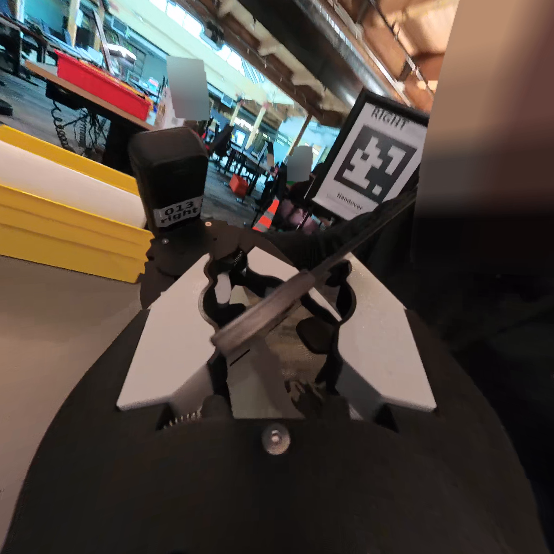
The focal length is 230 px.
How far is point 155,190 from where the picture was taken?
0.490 feet

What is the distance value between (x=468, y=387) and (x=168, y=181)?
17.3 cm

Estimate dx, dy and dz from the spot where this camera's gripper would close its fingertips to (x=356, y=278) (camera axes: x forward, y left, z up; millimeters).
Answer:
(-46, -36, -16)

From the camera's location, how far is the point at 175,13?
472.0 centimetres

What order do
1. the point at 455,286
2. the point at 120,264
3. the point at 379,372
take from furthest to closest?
the point at 120,264, the point at 455,286, the point at 379,372

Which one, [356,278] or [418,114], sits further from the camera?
[418,114]

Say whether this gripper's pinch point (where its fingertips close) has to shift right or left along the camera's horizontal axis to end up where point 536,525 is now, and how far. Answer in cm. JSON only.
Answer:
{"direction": "right", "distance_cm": 4.6}

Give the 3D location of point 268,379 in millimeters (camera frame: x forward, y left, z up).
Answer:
(345, 13, -152)

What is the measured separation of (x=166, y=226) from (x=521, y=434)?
37.5cm

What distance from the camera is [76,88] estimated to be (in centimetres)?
118.2

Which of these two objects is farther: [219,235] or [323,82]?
[323,82]

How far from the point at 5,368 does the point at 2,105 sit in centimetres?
382.4

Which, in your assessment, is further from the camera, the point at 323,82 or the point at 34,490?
the point at 323,82

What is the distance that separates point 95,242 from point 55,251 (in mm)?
53

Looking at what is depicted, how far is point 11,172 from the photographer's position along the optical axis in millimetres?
263

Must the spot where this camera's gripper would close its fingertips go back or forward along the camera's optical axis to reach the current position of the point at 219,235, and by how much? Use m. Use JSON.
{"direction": "forward", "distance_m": 0.056}

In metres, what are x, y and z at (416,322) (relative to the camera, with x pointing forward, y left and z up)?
(0.083, -0.050, -0.016)

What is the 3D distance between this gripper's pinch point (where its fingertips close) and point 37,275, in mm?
342

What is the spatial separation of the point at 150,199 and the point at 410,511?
7.23 inches

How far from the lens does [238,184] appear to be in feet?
15.482

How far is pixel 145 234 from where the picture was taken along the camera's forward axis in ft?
1.043

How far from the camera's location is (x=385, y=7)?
9.822ft

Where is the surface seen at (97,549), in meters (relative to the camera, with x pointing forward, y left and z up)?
(0.036, 0.028, -0.043)

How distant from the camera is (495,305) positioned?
0.260 meters

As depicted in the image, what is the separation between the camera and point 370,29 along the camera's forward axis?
341.2cm

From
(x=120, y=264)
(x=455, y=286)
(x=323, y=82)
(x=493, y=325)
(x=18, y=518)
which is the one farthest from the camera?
(x=323, y=82)

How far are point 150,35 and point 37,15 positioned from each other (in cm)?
178.4
